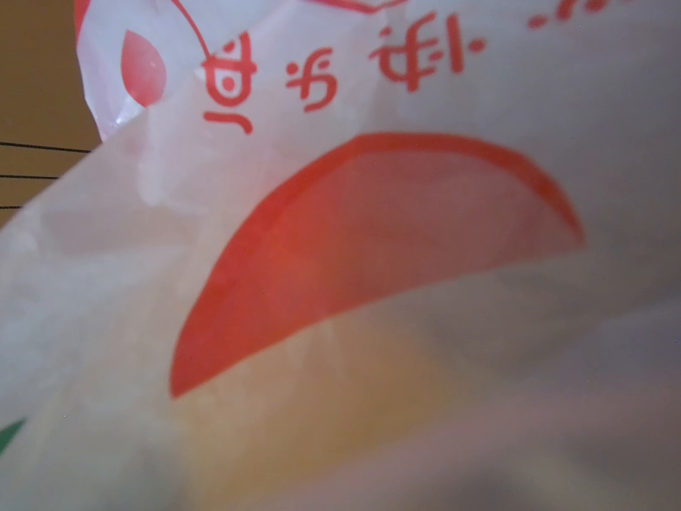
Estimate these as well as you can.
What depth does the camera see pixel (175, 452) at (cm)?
7.6 cm
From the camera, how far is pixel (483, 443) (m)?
0.065 m
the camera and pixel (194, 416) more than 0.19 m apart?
No
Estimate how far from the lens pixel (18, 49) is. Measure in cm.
24.2 cm
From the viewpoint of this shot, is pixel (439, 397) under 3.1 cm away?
No
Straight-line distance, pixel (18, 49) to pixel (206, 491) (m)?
0.388 m
